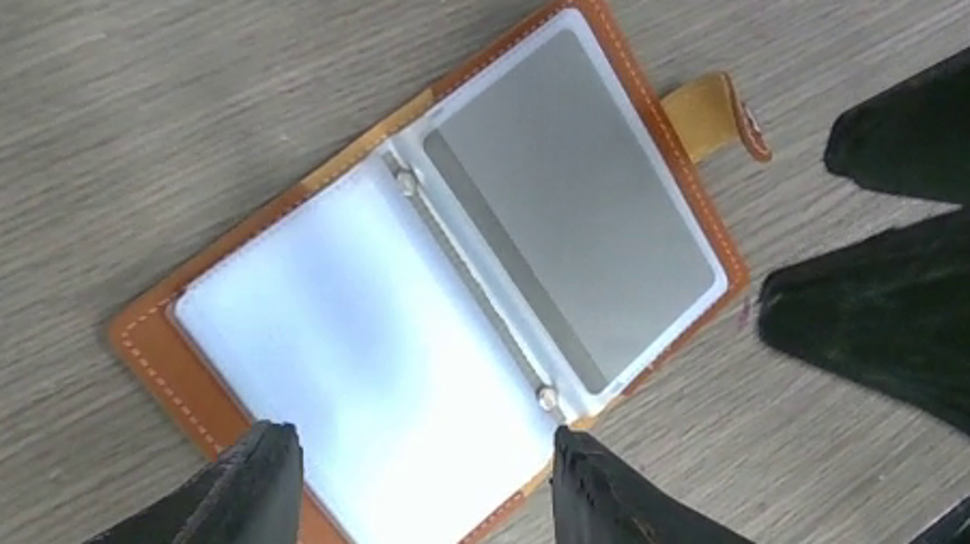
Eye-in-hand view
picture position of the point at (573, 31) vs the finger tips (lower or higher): Higher.
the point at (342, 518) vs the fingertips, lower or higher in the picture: Lower.
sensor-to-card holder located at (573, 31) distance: 224 millimeters.
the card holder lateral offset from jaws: 39 millimeters to the right.
